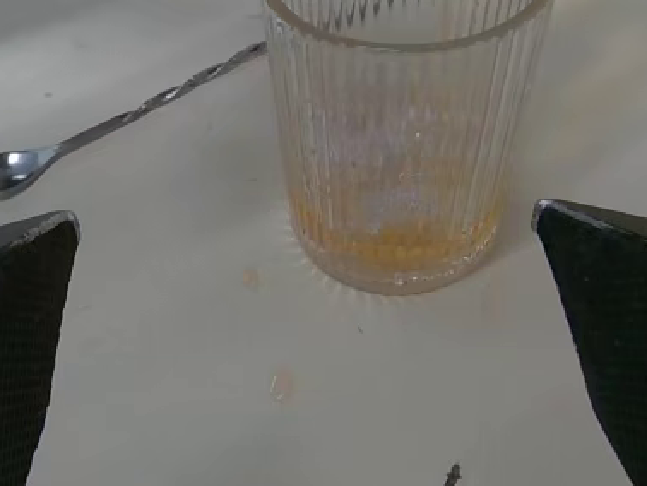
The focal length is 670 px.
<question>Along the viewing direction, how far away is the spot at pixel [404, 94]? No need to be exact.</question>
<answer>Roughly 15cm.</answer>
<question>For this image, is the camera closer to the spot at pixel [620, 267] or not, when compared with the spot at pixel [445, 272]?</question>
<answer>Yes.</answer>
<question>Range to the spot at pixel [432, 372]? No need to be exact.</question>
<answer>Roughly 20cm.</answer>
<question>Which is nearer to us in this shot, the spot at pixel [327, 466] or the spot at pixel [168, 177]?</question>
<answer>The spot at pixel [327, 466].</answer>
